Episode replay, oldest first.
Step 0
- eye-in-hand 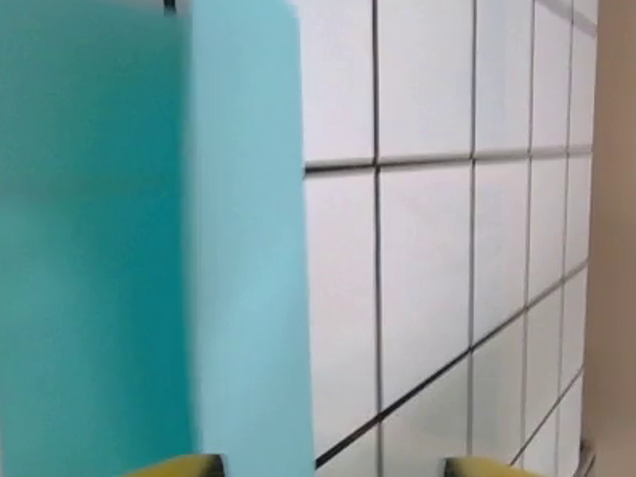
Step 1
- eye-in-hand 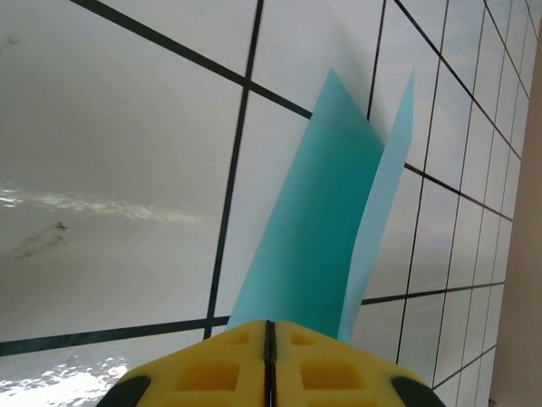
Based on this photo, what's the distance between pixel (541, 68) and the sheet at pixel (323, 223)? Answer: 63.7 centimetres
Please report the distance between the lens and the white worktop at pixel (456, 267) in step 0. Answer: 31.1 centimetres
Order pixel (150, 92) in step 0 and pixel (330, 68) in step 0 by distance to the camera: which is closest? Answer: pixel (150, 92) in step 0
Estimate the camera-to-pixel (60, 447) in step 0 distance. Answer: 13.4 centimetres
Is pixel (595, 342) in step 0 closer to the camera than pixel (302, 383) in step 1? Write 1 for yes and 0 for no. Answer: 0
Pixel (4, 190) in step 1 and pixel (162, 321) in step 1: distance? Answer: 6.7 centimetres
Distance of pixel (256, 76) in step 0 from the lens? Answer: 18.0 centimetres
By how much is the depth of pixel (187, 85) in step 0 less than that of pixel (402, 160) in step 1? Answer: 10.7 centimetres
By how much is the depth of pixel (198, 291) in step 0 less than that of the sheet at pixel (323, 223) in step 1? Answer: 3.2 centimetres
